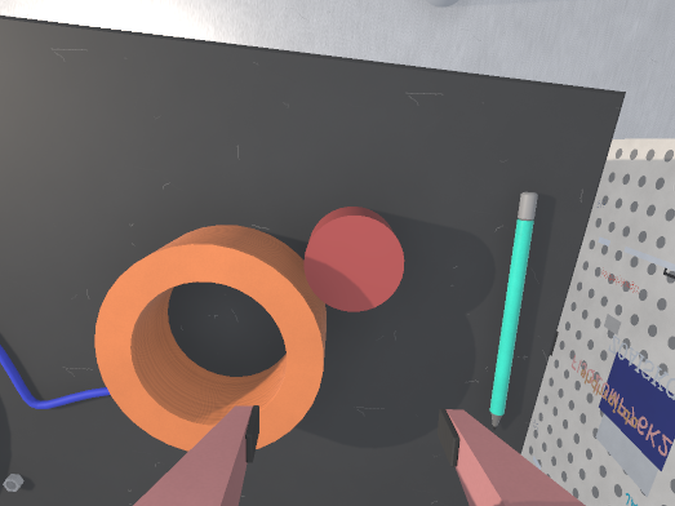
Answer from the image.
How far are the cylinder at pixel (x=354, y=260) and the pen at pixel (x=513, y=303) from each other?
roughly 9.5 cm
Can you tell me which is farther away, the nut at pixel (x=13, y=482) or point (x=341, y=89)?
The nut at pixel (x=13, y=482) is deeper.
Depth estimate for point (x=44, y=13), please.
The camera is 83.9 cm from point (x=44, y=13).
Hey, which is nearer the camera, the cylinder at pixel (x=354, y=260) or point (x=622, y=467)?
the cylinder at pixel (x=354, y=260)
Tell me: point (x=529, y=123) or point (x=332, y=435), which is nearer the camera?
Point (x=529, y=123) sits closer.
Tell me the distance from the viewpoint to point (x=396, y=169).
Depth: 23.6 cm.
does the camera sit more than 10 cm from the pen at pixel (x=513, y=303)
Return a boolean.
true
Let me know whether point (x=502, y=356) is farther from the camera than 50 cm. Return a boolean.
false
